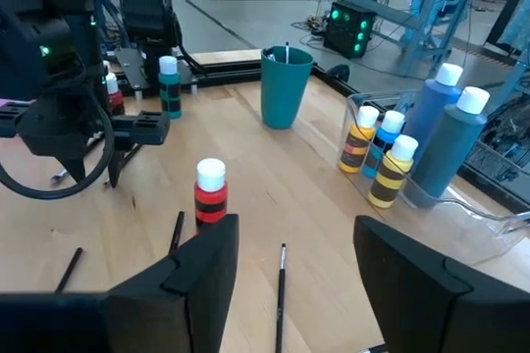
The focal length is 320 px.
**Which way should I push the yellow paint bottle at pixel [397, 163] to get it closer to the teal cup at pixel [284, 76]: left or right, from the camera's view?**
left

**If the photo were cut along a vertical line running between the teal cup at pixel [284, 76] and the blue bottle at pixel [388, 131], which piece would hold the blue bottle at pixel [388, 131], the left or right one?**
right

**Is there more horizontal room between the yellow paint bottle at pixel [397, 163] and the left edge of the photo than between it and the right edge?**
yes

